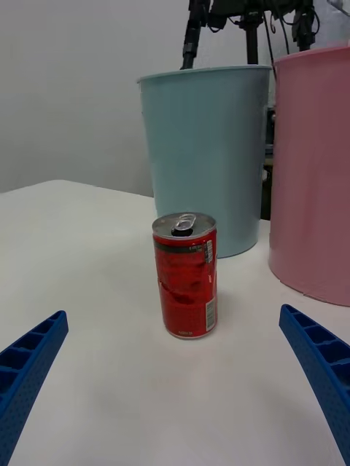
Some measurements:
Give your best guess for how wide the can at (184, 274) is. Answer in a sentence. The can at (184, 274) has a width of 4.8 cm.
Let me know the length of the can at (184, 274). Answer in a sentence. Tip to tip, the can at (184, 274) measures about 11.1 cm.
